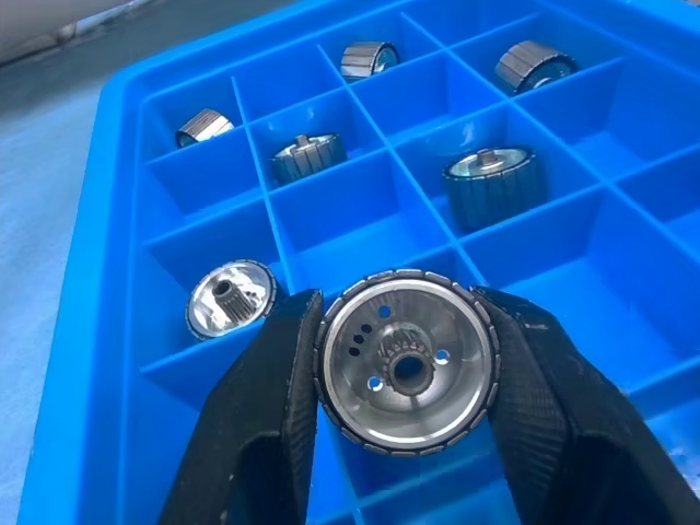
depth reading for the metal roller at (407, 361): 9.1 cm
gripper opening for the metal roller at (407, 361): 3.8 cm
